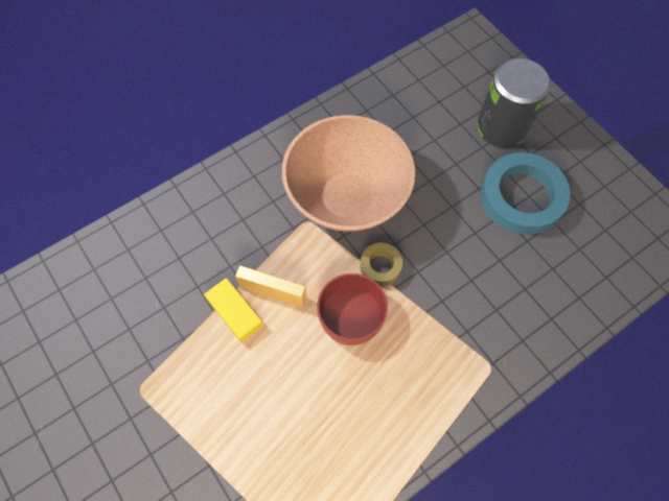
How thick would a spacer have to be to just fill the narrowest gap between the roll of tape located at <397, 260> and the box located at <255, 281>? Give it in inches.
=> 3.1 inches.
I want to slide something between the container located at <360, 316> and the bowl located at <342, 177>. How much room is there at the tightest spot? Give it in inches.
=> 2.1 inches.
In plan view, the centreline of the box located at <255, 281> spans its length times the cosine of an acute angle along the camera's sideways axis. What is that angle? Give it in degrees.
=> 18°.
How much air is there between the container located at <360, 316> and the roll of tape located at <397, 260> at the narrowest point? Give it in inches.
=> 0.3 inches.
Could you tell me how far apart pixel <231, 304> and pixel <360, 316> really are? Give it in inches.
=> 6.4 inches.
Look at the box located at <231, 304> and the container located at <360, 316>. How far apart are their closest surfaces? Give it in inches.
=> 2.7 inches.
